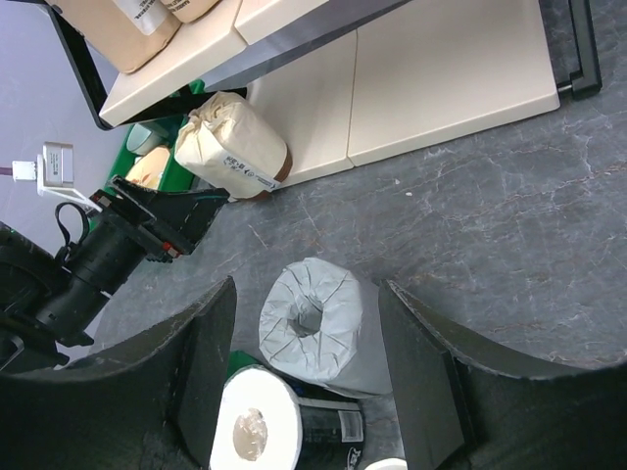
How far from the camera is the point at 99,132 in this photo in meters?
0.827

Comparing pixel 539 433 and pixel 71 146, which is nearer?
pixel 539 433

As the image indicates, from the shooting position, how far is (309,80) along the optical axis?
1.963 ft

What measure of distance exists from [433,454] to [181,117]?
786 millimetres

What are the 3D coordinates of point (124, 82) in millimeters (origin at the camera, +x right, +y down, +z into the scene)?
(-225, -185, 457)

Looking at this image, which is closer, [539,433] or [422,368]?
[539,433]

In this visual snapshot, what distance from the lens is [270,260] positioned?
525 millimetres

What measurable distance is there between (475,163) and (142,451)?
1.355 feet

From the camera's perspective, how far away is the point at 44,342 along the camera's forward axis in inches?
13.74

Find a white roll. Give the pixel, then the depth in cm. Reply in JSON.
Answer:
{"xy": [255, 426], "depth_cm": 31.0}

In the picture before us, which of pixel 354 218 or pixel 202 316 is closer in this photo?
pixel 202 316

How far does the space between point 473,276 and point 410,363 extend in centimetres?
28.7

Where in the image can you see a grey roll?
(319, 327)

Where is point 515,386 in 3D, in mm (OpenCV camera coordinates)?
(27, 20, 51)

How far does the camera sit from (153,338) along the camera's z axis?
0.090 meters

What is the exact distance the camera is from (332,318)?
0.298 metres

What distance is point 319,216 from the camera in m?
0.505

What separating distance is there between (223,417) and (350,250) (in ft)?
0.738

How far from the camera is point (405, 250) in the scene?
1.357 feet
